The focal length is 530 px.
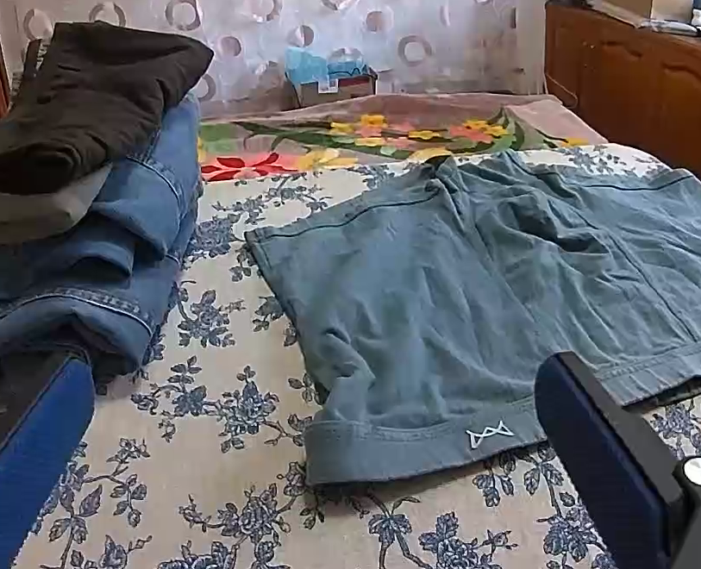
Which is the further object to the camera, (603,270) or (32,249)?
(603,270)

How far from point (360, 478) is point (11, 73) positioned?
2.383 meters

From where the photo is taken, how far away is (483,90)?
2.223 meters

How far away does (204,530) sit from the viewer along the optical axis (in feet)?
0.724

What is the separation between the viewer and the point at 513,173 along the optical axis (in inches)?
19.36

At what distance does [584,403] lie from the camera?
0.092 m

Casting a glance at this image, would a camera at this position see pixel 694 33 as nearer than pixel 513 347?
No

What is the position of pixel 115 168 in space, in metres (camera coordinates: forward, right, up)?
(0.315, -0.151, 0.072)

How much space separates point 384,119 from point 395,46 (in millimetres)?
866

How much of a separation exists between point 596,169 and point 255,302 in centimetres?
38.2

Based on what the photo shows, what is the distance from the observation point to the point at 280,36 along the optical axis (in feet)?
6.544

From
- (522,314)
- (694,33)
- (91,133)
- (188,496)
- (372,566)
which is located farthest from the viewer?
(694,33)

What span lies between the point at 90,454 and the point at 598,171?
1.695 ft

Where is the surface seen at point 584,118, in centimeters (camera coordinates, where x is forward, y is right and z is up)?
(203.5, 100.8, 67.3)

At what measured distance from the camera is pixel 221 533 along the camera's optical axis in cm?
22.1

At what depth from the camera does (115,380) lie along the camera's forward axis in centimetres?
29.7

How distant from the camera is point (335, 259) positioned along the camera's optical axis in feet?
1.270

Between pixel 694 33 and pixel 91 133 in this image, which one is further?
pixel 694 33

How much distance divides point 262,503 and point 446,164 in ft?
1.160

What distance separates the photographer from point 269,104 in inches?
83.43

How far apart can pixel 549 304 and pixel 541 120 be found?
1250 millimetres

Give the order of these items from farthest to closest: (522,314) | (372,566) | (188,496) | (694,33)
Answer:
(694,33)
(522,314)
(188,496)
(372,566)

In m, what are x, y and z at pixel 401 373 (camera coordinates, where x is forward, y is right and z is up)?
(0.291, 0.028, -0.049)
